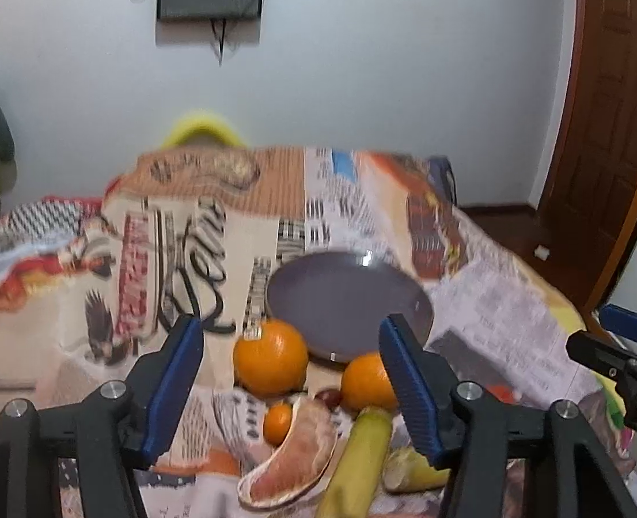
Depth of the pomelo segment at (292, 458) from the viewer? -> 22 cm
what is distance between the pomelo segment at (292, 458) and the spot at (250, 212) -> 43 cm
Determine whether the grey-purple plate at (347, 302) or the spot at (250, 212) is closer to the camera. -> the grey-purple plate at (347, 302)
please estimate depth for the spot at (348, 80) -> 139 cm
